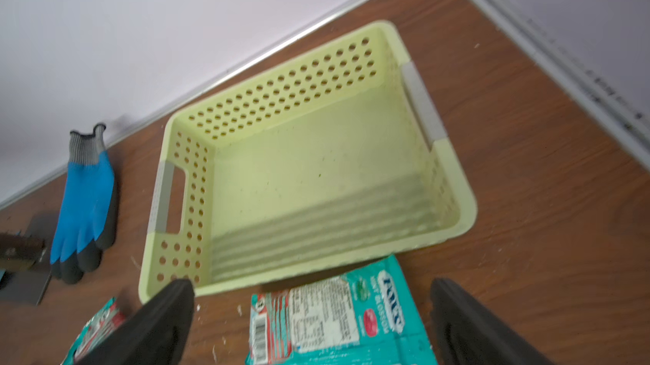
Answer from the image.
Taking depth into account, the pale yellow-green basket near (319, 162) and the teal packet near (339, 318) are 16 centimeters apart.
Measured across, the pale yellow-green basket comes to 31 centimeters.
